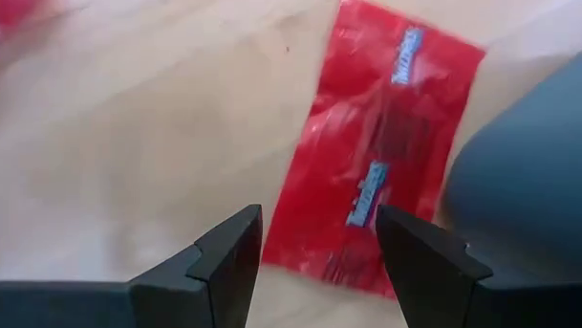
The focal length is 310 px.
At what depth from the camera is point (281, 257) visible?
0.407 ft

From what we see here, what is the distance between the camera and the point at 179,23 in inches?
4.52

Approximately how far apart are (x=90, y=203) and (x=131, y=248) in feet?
0.072

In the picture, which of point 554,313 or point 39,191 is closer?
point 554,313

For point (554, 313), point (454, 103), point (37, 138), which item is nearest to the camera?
point (554, 313)

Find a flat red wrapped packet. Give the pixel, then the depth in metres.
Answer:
(379,163), 0.127 metres

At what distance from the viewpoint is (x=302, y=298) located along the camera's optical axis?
127 millimetres

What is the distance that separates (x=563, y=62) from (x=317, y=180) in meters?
0.128

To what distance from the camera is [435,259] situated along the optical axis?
7.0 centimetres

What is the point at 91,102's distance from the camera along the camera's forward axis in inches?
4.40

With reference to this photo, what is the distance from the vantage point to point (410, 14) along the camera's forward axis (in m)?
0.128

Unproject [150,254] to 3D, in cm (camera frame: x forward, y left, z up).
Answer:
(11.7, 5.3, -3.4)

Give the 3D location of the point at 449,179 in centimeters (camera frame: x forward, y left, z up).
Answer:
(13.2, -6.9, -0.7)

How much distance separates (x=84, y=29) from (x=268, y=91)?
0.068 m

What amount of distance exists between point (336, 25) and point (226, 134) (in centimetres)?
6.1

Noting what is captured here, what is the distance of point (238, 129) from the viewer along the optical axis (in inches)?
4.72

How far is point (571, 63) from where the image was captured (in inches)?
5.08

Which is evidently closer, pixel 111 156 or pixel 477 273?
pixel 477 273
